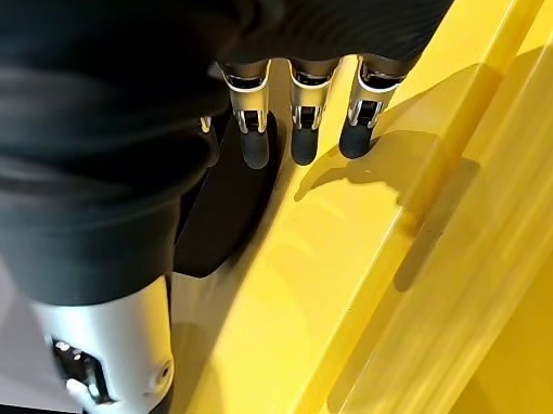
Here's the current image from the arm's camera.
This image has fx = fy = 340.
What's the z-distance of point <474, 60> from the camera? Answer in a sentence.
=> In this image, the depth of point <474, 60> is roughly 10.6 cm.
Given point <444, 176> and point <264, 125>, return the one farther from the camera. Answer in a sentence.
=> Of the pair point <444, 176> and point <264, 125>, the one farther out is point <264, 125>.
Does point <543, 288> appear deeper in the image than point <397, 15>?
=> Yes.
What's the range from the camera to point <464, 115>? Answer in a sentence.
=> Point <464, 115> appears at a camera distance of 10.7 cm.
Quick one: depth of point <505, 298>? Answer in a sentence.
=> The distance between the camera and point <505, 298> comes out to 10.5 cm.
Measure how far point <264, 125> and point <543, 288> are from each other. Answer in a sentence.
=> The 3D distance between point <264, 125> and point <543, 288> comes to 14.3 cm.
